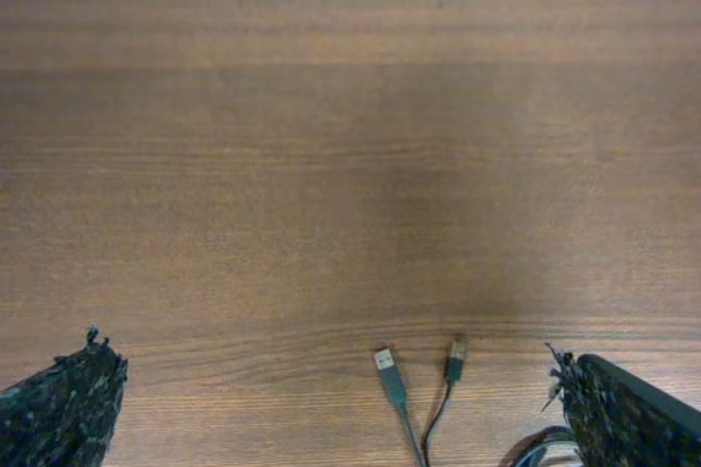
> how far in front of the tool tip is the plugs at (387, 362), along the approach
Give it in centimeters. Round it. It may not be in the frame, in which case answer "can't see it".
20 cm
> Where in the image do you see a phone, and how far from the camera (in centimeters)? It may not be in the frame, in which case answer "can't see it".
can't see it
